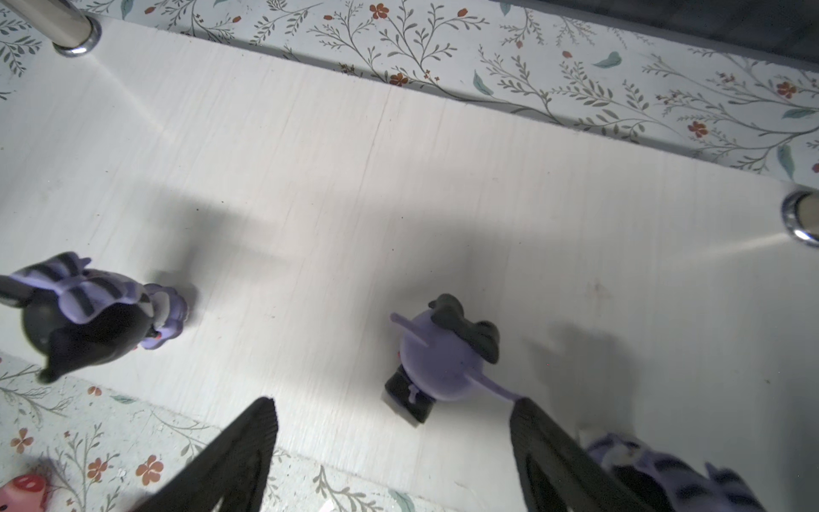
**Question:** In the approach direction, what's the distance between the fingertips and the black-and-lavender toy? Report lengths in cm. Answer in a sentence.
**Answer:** The fingertips would draw level with the black-and-lavender toy after a forward move of 1.9cm.

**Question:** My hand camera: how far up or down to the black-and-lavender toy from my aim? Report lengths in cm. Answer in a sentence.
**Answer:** In the gripper frame, the vertical correction needed to align with the black-and-lavender toy is 0.4cm up.

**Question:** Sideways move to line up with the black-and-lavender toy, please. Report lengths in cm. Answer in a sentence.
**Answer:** The left/right displacement of the black-and-lavender toy relative to the tool tip is 1.9cm to the right.

